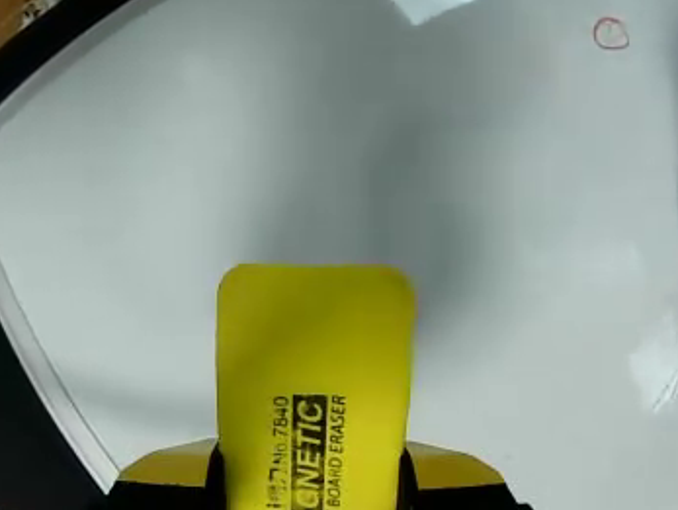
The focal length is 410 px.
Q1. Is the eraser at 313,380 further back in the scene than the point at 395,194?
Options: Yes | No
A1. No

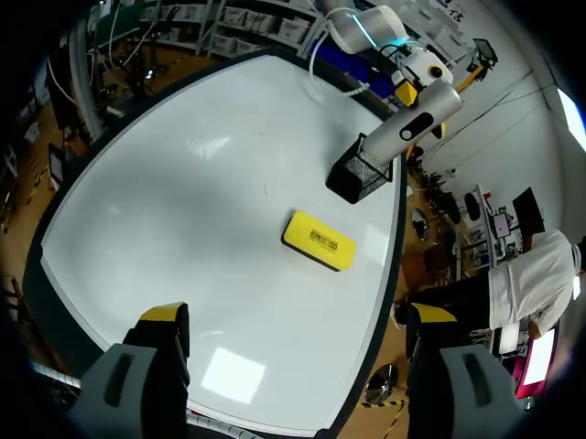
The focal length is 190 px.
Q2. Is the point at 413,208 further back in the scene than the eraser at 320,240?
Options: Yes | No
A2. Yes

